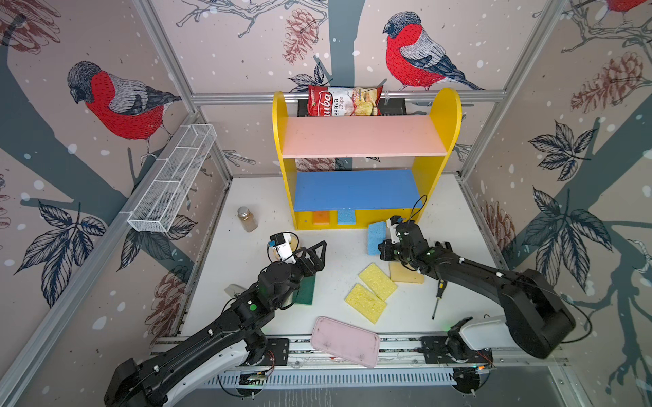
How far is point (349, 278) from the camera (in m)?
0.902
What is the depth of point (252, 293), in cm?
60.5
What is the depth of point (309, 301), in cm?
83.0
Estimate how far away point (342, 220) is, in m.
1.033
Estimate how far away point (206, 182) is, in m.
1.130
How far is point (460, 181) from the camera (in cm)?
125.8
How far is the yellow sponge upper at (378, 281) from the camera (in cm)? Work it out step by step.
Endpoints: (365, 268), (391, 294)
Physical size ≈ 12.3 cm
Size in pixels = √((391 − 365)² + (294 − 268)²) = 37 px
Focal length ≈ 250 px
Depth = focal length × physical size / size in pixels = 250 × 12.3 / 37 = 83.1 cm
